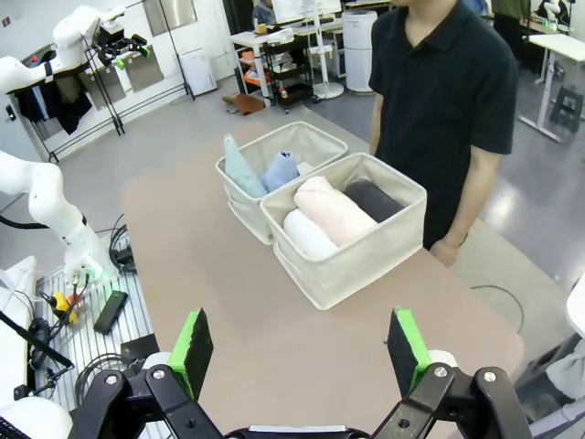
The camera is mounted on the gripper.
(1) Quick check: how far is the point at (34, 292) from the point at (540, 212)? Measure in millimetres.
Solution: 2746 millimetres
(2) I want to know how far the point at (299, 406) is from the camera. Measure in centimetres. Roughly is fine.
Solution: 51 centimetres
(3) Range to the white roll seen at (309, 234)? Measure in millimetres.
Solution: 670 millimetres
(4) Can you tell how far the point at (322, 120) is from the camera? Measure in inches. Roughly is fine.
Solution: 115 inches
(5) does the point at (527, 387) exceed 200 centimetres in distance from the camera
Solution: no
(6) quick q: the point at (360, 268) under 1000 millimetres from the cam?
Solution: yes
